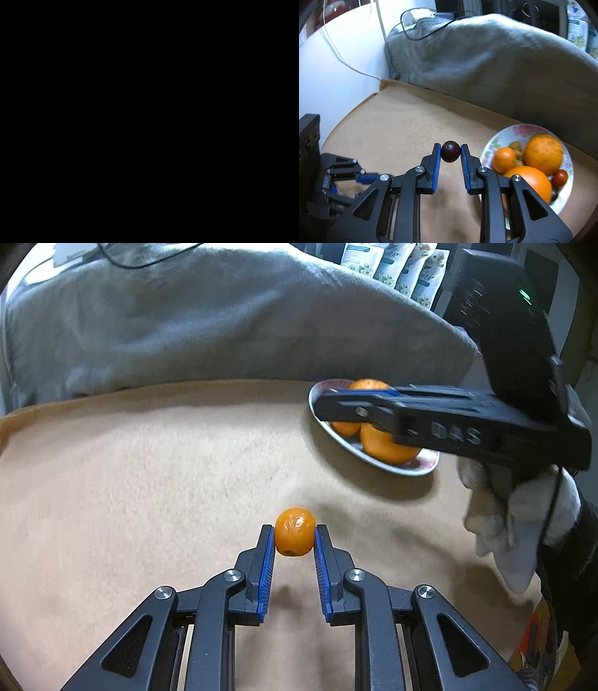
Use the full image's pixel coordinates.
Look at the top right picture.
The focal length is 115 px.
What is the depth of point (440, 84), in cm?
25.0
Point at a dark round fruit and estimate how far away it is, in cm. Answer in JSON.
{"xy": [451, 151], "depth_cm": 11.2}
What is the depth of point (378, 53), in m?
0.333
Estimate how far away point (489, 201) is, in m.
0.048
